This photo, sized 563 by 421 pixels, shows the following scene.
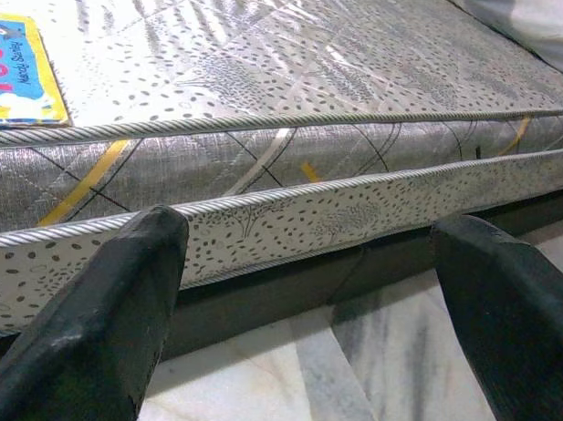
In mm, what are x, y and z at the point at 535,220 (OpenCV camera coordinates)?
(693, 29, 1017)

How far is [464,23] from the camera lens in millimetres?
875

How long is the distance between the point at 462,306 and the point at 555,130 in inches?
27.68

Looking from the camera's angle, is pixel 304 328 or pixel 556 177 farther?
pixel 556 177

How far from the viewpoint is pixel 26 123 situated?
26.7 cm

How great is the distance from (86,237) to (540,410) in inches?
12.44

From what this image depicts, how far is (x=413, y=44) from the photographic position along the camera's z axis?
64.2 centimetres

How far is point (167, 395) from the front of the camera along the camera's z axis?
56.1cm

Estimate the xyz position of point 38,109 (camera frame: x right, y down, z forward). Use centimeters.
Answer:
(-18.5, -7.7, 28.1)

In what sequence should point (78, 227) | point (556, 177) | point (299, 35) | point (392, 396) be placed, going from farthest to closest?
point (556, 177) → point (392, 396) → point (299, 35) → point (78, 227)

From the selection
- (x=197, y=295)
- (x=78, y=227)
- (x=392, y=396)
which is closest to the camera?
(x=78, y=227)

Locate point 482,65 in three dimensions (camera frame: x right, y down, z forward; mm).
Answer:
(364, -264, 673)

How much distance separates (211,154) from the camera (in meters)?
0.327

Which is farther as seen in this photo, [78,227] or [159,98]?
[159,98]

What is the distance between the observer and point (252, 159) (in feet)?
1.141

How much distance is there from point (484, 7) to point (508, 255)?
109.1cm

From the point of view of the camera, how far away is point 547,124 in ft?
2.004

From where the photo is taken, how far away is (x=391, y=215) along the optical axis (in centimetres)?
54.4

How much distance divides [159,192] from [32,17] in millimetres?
239

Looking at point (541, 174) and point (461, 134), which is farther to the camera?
point (541, 174)

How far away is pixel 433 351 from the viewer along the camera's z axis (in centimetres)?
75.9

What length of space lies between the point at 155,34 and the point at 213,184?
0.208 m
